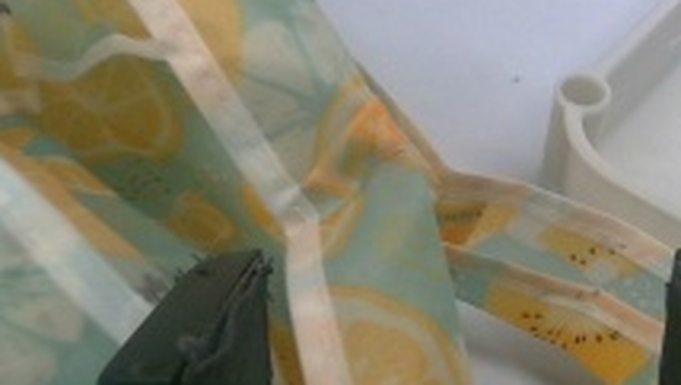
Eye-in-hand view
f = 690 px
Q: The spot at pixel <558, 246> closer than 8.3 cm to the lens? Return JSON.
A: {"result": false}
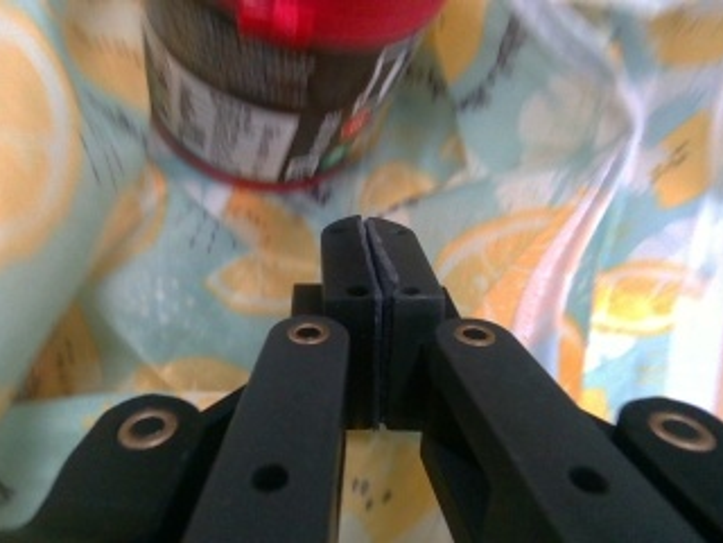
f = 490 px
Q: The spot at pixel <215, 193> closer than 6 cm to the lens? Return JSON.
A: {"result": false}
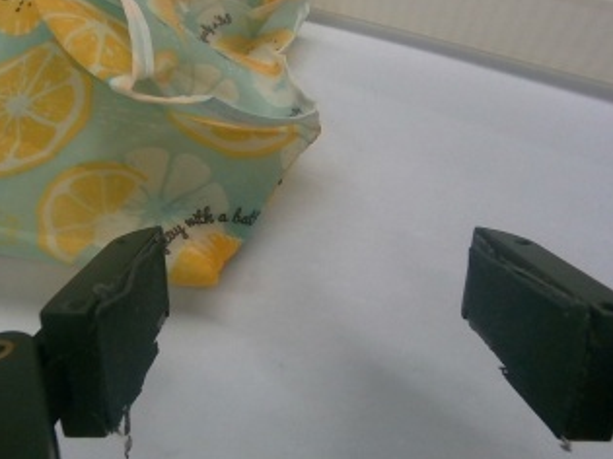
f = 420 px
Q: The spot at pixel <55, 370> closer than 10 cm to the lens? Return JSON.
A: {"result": true}
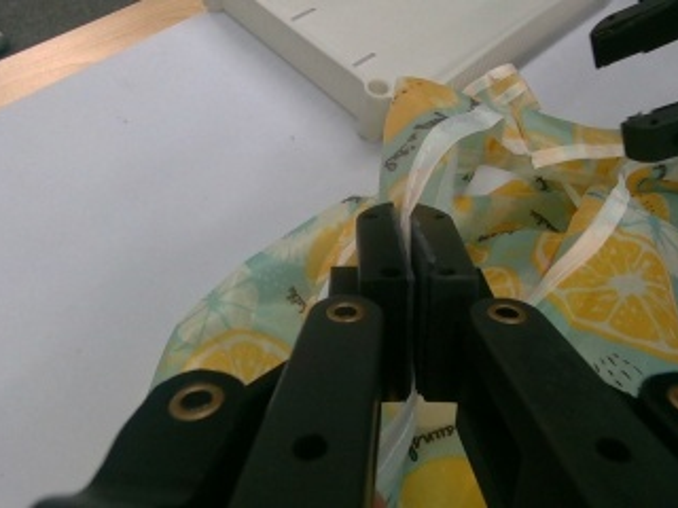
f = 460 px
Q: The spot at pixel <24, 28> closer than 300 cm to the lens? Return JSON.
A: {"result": true}
